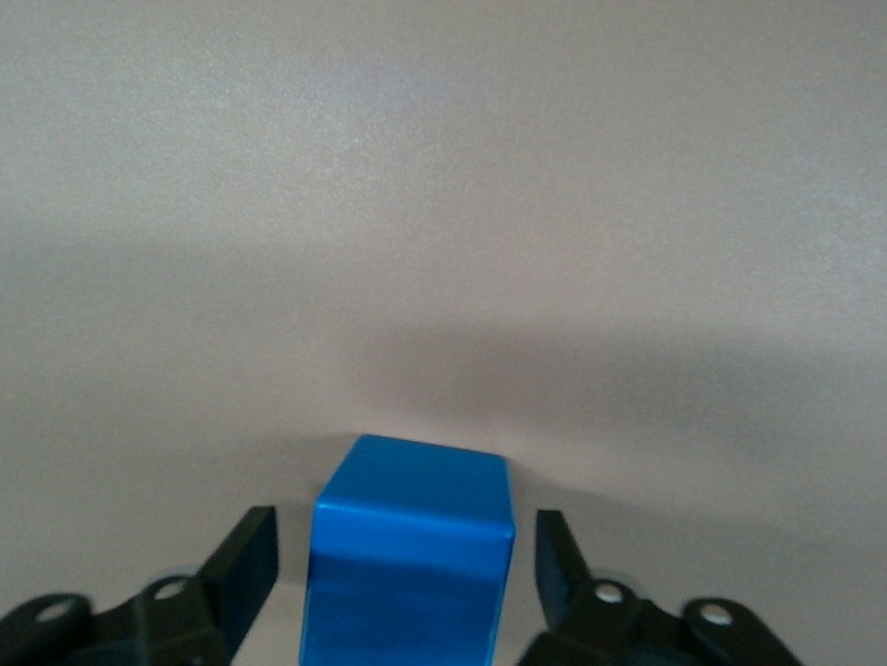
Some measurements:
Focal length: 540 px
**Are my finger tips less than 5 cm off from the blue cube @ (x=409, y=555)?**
Yes

